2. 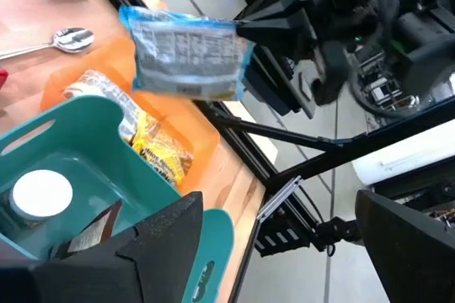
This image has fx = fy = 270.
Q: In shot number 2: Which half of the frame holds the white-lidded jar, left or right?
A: left
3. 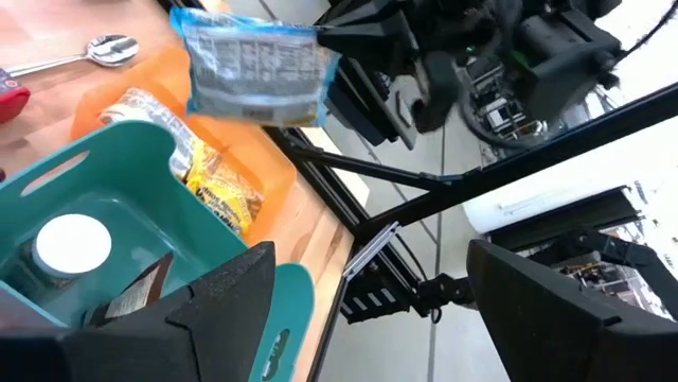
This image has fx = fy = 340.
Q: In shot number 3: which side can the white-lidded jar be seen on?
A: left
